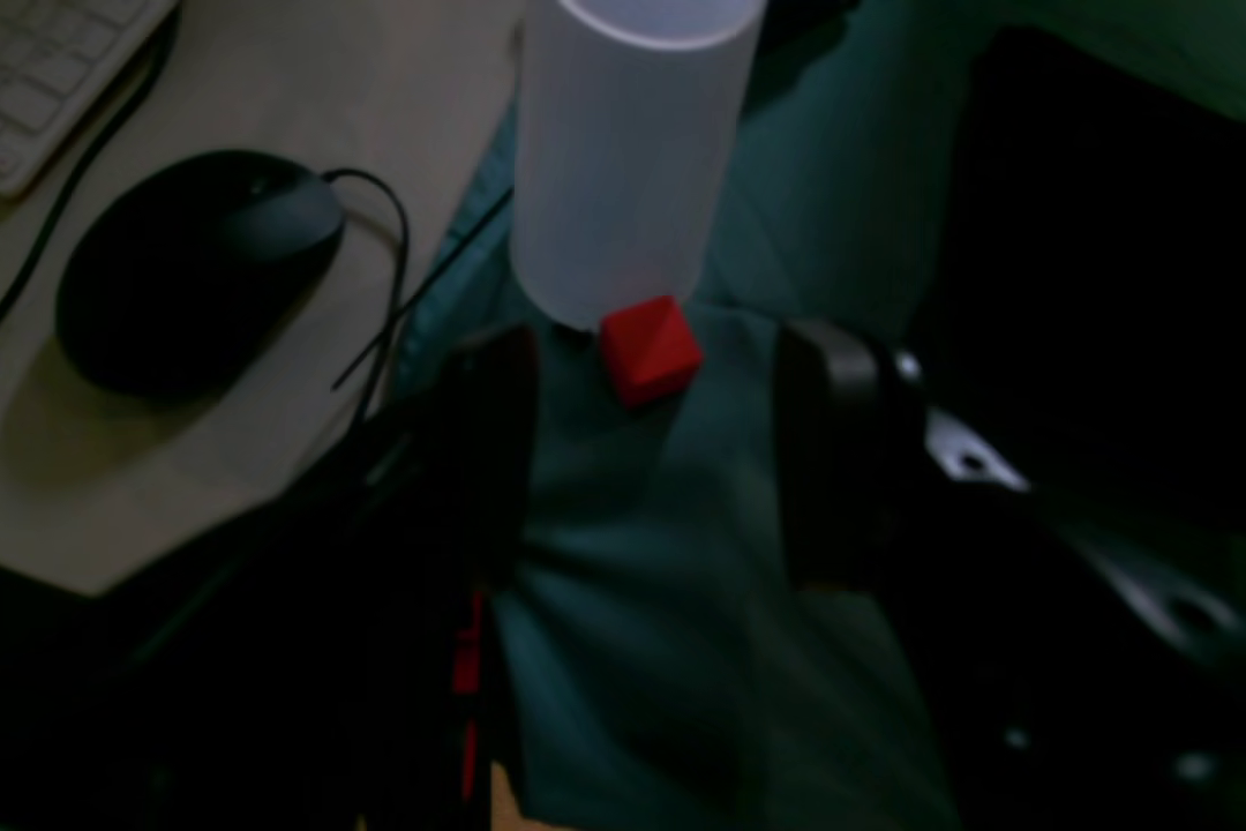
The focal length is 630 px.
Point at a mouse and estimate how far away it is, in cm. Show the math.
Position in the image: (208, 246)
Endpoints: (95, 385), (283, 158)
Size in the image = √((283 - 95)² + (385 - 158)²) = 295 px
True size ≈ 10.3 cm
Distance from the camera = focal length · true size / size in the image = 630 · 10.3 / 295 = 22.0 cm
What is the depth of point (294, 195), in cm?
23.1
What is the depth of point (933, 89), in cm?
32.5
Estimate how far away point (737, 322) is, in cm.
27.2
